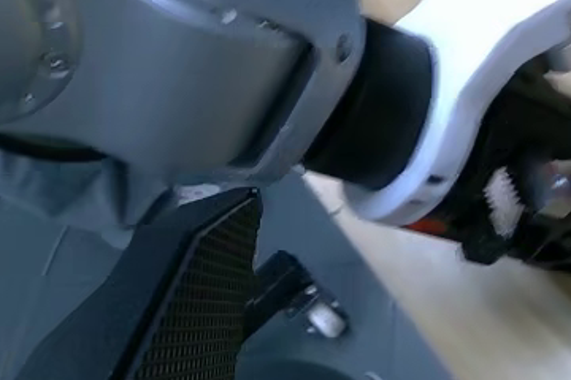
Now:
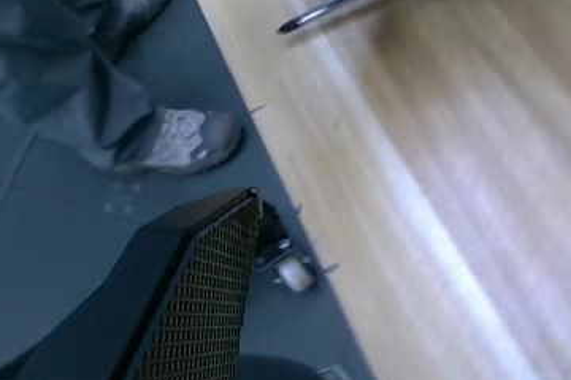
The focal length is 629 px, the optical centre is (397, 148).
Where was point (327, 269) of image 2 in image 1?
[331, 211]
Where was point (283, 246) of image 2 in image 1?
[310, 292]
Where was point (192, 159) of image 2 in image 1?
hidden
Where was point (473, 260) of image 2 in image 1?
hidden
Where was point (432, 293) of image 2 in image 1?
hidden
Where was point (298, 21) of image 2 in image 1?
hidden
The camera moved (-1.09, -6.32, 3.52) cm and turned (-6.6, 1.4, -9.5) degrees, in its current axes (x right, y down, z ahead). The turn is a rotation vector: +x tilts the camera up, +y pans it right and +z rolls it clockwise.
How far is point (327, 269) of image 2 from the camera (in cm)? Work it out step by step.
In image 1: (331, 211)
Lens distortion: small
Without the rotation = (331, 211) rotated by (6.6, -1.4, 9.5) degrees = (312, 126)
Shift in y = 126 - 269 = -143 px
Pixels from centre = 126 - 148 = -22 px
Depth = (focal length * move down - pixels from centre * move ahead) / shift = (629 * (-6.32) - (-22) * 3.52) / (-143) = (-3975.28 - (-77.44)) / (-143) = -3897.84 / (-143) = 27.3 cm
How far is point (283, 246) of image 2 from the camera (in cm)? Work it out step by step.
In image 1: (310, 292)
Lens distortion: small
Without the rotation = (310, 292) rotated by (6.6, -1.4, 9.5) degrees = (280, 201)
Shift in y = 201 - 246 = -45 px
Pixels from centre = 201 - 148 = 53 px
Depth = (focal length * move down - pixels from centre * move ahead) / shift = (629 * (-6.32) - 53 * 3.52) / (-45) = (-3975.28 - 186.56) / (-45) = -4161.84 / (-45) = 92.5 cm
